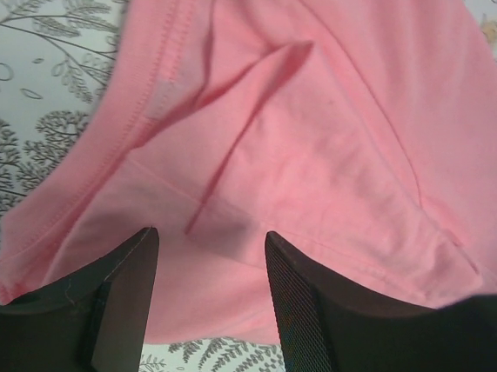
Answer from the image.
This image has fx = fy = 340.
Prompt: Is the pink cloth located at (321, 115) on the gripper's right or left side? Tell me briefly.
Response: Easy: right.

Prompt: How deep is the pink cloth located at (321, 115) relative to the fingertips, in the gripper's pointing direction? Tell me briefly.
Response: 4.1 centimeters ahead.

